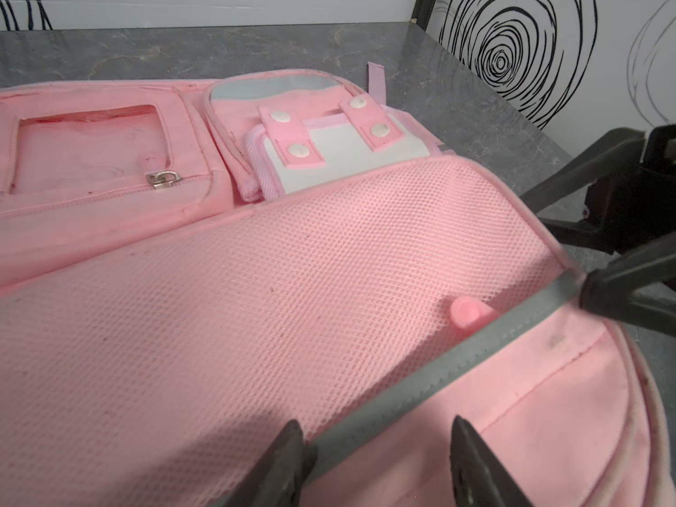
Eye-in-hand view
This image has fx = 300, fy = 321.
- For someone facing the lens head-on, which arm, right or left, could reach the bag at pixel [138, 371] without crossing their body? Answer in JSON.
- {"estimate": "right"}
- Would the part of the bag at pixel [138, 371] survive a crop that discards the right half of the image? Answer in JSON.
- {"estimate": "yes"}
